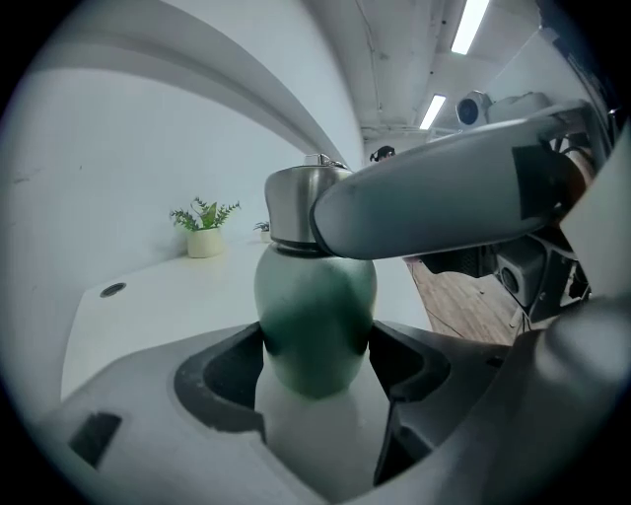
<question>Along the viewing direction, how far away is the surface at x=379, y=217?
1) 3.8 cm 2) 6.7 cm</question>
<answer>1)</answer>
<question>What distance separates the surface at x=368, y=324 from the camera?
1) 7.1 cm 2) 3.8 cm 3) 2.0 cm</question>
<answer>1)</answer>
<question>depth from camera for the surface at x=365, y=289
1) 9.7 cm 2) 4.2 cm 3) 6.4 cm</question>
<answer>3)</answer>
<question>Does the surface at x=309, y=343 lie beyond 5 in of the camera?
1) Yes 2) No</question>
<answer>2)</answer>
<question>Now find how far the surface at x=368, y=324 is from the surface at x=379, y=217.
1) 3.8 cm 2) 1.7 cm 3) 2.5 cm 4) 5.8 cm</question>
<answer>4)</answer>
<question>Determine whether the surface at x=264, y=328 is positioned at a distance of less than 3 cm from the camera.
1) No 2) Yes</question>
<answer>1)</answer>
